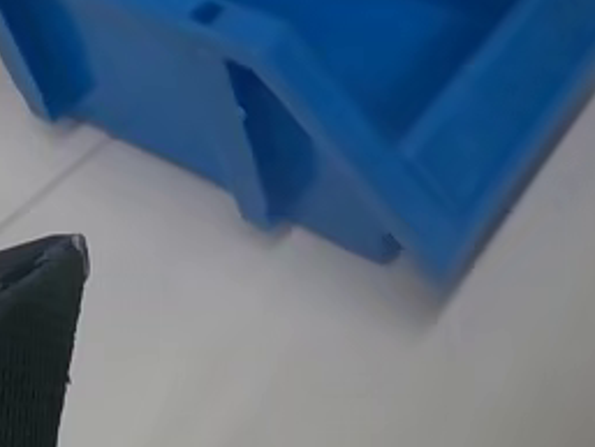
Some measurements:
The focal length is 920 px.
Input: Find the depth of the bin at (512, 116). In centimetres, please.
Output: 22.0 centimetres
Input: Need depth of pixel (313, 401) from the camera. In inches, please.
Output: 8.6 inches
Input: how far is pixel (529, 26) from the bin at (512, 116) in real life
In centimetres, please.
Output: 2.5 centimetres
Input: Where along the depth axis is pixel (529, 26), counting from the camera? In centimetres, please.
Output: 22.6 centimetres
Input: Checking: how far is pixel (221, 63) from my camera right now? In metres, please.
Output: 0.205 metres
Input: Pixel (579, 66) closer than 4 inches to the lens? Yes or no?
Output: no
